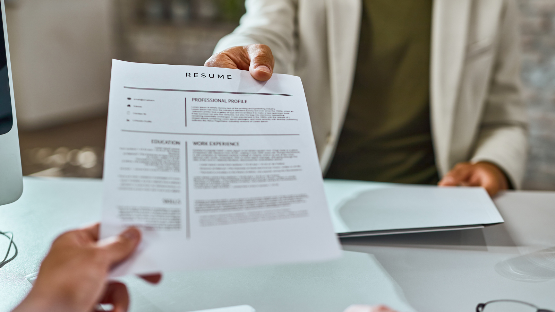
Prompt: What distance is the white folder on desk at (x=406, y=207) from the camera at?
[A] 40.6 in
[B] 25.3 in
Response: B

